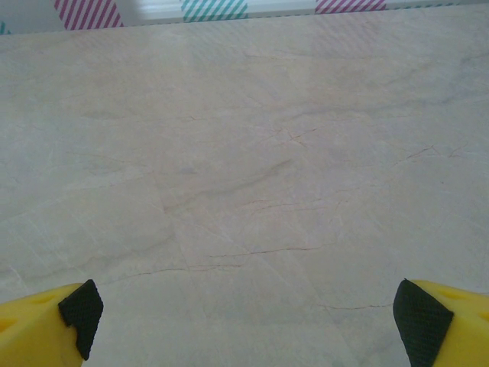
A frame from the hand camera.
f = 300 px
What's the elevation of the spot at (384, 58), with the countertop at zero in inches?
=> Its height is 0.0 in.
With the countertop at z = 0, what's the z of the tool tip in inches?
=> I'd estimate 2.6 in.
